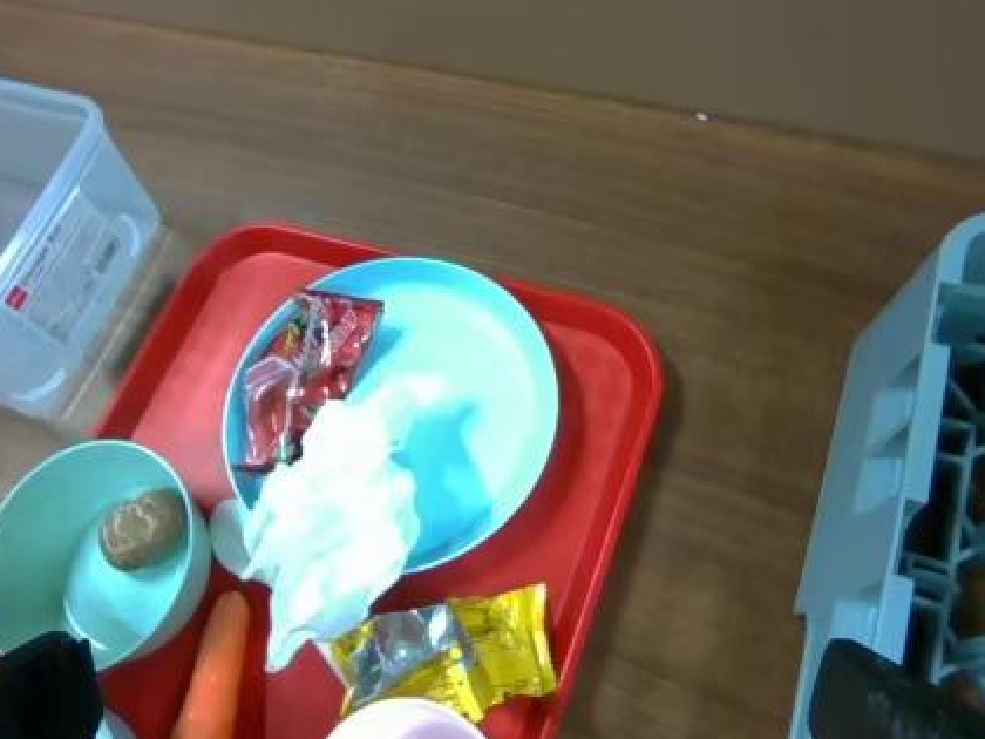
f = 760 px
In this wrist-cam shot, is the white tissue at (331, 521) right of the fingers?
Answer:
no
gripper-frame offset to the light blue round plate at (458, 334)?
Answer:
The hand-frame displacement from the fingertips to the light blue round plate at (458, 334) is 0.4 cm right, 7.9 cm down and 34.0 cm forward.
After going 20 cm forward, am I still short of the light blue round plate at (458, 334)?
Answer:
yes
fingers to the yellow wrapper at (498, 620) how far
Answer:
Distance from the fingertips to the yellow wrapper at (498, 620): 23.9 cm.
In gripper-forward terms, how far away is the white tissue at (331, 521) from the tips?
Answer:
Measured along the approach axis, the fingertips are short of the white tissue at (331, 521) by 23.1 cm.
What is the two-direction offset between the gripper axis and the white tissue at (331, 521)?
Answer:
The in-plane displacement from the gripper axis to the white tissue at (331, 521) amounts to 5.6 cm left and 13.3 cm down.
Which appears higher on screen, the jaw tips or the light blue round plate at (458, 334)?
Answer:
The light blue round plate at (458, 334) is higher in the photo.
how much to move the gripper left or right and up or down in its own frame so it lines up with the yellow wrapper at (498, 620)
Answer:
Aligning the claw with the yellow wrapper at (498, 620) in the gripper's frame takes 2.1 cm right and 15.1 cm down.
